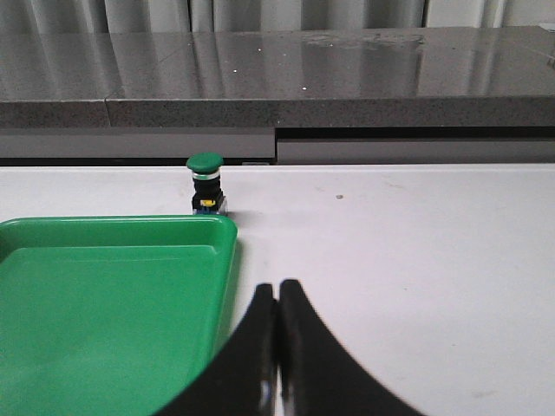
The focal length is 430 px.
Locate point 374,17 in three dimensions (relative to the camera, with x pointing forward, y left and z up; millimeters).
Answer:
(1117, -258, 468)

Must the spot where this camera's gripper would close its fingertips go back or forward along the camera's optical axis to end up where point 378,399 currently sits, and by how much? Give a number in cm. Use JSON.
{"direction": "back", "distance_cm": 5.3}

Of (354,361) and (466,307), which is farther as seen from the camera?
(466,307)

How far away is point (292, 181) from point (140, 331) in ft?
0.93

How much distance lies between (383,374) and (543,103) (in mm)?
429

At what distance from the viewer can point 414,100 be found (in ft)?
1.79

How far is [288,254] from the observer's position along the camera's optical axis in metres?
0.42

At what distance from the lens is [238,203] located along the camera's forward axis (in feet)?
1.69

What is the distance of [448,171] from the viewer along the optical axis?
57.5cm

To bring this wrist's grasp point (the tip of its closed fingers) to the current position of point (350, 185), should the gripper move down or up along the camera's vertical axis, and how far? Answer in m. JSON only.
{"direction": "up", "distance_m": 0.047}

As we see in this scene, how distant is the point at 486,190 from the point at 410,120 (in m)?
0.13

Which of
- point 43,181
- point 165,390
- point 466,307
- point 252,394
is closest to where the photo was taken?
point 252,394

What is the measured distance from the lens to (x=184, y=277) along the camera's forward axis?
0.40 m

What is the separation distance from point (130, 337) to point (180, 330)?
3.9 cm

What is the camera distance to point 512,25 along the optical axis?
1.08m

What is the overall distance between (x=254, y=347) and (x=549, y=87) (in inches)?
25.12

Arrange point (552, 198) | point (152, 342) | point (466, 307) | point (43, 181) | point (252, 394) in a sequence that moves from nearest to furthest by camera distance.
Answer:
point (252, 394) → point (152, 342) → point (466, 307) → point (552, 198) → point (43, 181)

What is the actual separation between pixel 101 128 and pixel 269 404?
59.4cm

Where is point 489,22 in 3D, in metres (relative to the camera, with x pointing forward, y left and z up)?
(1.077, -0.537, 0.440)

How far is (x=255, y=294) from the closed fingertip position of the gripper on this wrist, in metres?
0.02

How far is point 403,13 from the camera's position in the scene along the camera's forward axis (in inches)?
43.32

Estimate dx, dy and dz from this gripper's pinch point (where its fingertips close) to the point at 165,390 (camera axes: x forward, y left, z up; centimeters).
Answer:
(17.8, 7.8, -10.0)

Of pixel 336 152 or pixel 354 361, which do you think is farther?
pixel 336 152

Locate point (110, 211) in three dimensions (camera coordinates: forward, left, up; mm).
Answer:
(504, 193, -16)

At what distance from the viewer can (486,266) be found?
0.40m

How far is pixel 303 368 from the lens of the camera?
0.07m
